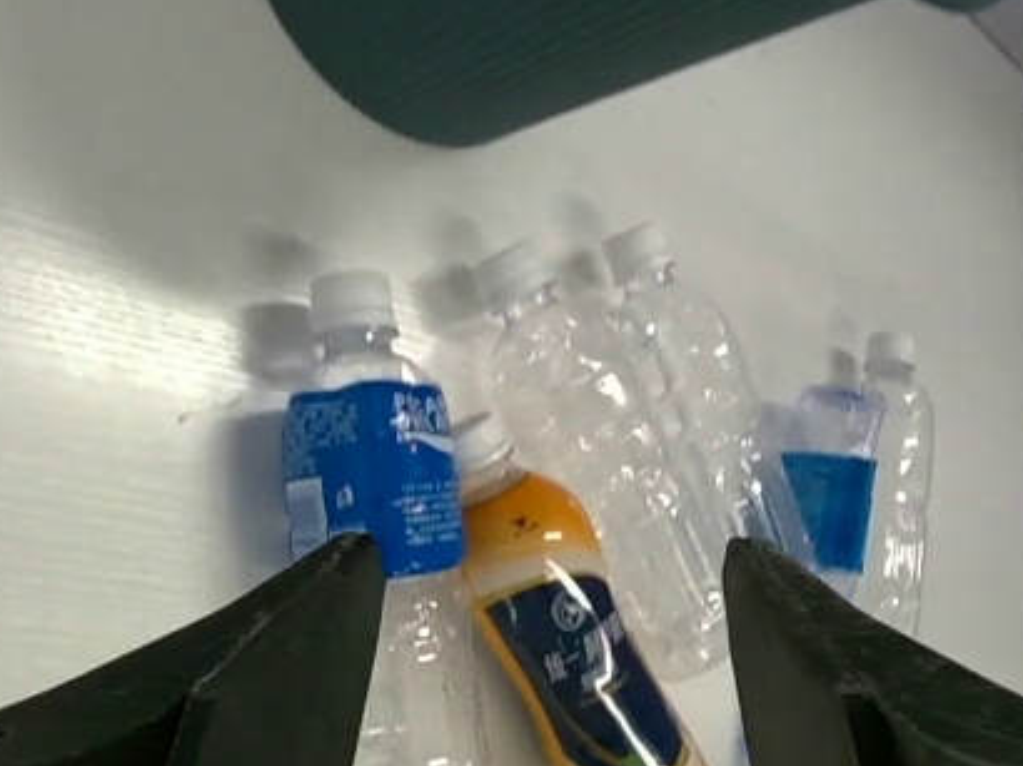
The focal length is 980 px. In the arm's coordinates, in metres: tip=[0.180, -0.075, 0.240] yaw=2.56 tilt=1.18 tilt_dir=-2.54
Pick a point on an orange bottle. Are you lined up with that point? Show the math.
Orange bottle: pixel (582, 694)
Going straight down, the gripper lands at: (89, 572)
Offset right in the picture ≈ 0.177 m
Offset up in the picture ≈ -0.049 m
Picture right, in the arm's axes = (cos(yaw), sin(yaw)) = (cos(2.56), sin(2.56)) = (-0.836, 0.549)
Picture up, in the arm's axes = (-sin(yaw), cos(yaw)) = (-0.549, -0.836)
Move = offset right * picture right + offset up * picture up = 0.177 * (-0.836, 0.549) + (-0.049) * (-0.549, -0.836) = (-0.121, 0.138) m
Target = tip + move = (0.180, -0.075) + (-0.121, 0.138) = (0.059, 0.063) m
Length of the move = sqrt((-0.121)^2 + 0.138^2) = 0.184 m
Lined up (within 0.02 m)? 0.184 >= 0.02, so no
